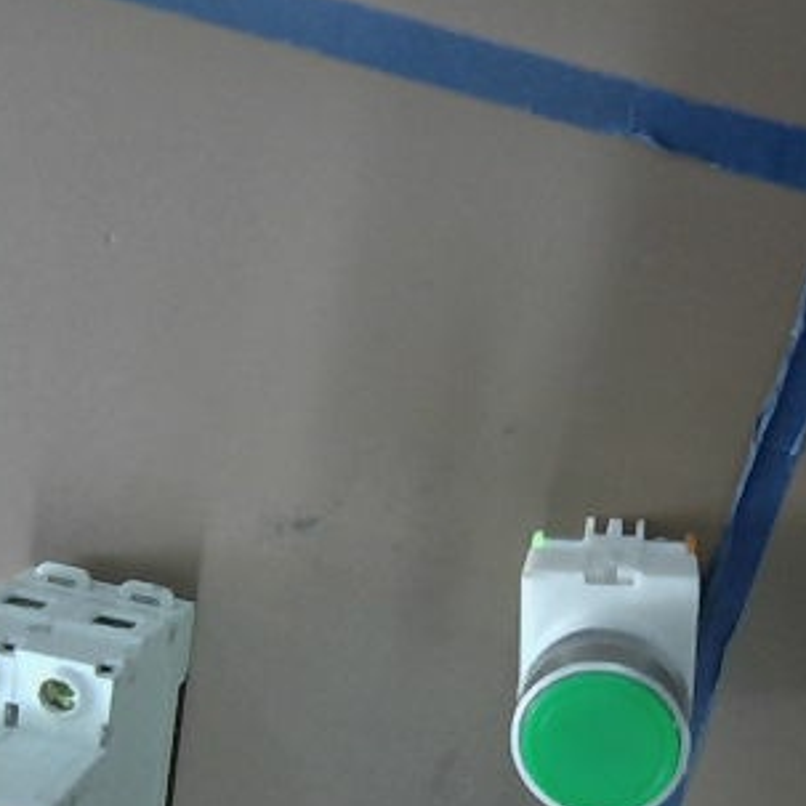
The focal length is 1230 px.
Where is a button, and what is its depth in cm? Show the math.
Pixel: (607, 695)
Edge pixels: (512, 744), (687, 744)
Size in pixels = 687 - 512 = 175 px
Real size ≈ 2.6 cm
Distance from the camera = focal length · real size / size in pixels = 1230 · 2.6 / 175 = 18.3 cm
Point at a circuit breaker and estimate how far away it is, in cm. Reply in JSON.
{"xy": [6, 796], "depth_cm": 19.9}
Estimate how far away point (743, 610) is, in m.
0.240
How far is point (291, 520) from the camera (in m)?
0.246
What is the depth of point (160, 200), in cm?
23.0
